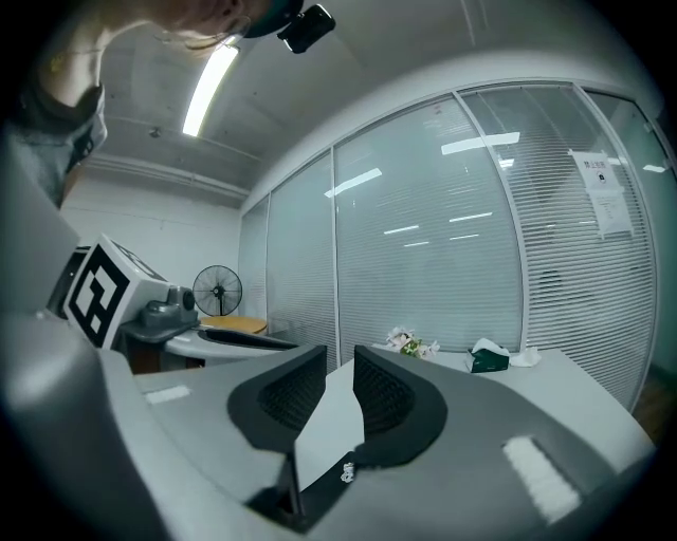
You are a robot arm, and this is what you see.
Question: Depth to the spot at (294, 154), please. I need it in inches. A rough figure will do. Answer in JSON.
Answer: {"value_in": 61}

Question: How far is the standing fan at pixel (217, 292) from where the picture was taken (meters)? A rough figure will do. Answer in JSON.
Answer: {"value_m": 2.03}

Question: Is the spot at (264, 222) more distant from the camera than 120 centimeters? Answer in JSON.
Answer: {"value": true}

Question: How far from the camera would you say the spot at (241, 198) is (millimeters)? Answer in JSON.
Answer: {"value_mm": 2360}

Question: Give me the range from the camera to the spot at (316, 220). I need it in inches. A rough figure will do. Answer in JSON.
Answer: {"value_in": 50}

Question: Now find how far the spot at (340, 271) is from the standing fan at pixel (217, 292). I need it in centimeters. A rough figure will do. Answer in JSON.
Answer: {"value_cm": 209}

